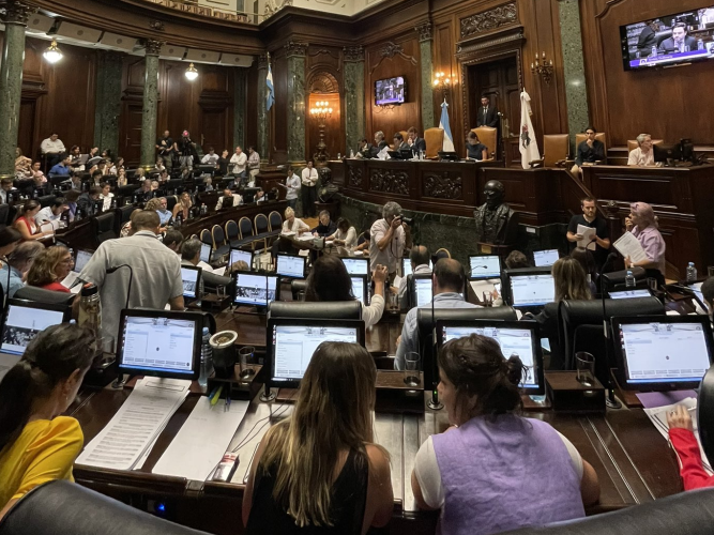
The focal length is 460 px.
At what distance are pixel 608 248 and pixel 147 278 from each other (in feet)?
16.5

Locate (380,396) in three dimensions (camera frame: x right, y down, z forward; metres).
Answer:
(0.11, 0.59, 2.11)

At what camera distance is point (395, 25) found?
1267 cm

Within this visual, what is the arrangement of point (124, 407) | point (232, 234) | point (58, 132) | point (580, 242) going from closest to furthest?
point (124, 407) → point (580, 242) → point (232, 234) → point (58, 132)

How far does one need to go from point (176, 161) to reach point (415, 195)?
8.56 metres

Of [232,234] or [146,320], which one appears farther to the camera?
[232,234]

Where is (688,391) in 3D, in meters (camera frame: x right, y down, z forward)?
(1.57, 0.58, 2.15)

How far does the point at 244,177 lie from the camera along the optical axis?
14.0 metres

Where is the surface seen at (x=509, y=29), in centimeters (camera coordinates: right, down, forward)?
(327, -512, 985)

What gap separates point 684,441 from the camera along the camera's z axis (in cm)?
160

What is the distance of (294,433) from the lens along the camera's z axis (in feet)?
4.30

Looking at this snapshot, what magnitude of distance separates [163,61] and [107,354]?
15.6m

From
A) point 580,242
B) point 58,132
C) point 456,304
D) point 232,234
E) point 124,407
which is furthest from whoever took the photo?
point 58,132

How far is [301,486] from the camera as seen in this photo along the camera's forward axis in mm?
1210

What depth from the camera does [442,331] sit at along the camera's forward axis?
7.15 feet

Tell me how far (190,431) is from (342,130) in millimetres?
13018

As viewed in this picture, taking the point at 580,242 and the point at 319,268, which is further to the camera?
the point at 580,242

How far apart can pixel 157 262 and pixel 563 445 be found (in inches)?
108

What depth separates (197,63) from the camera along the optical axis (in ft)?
52.6

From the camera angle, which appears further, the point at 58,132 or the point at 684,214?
the point at 58,132

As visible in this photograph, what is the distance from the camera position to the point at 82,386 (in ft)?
7.91

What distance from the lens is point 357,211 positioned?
10.7 m

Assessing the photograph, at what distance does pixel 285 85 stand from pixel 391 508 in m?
14.1
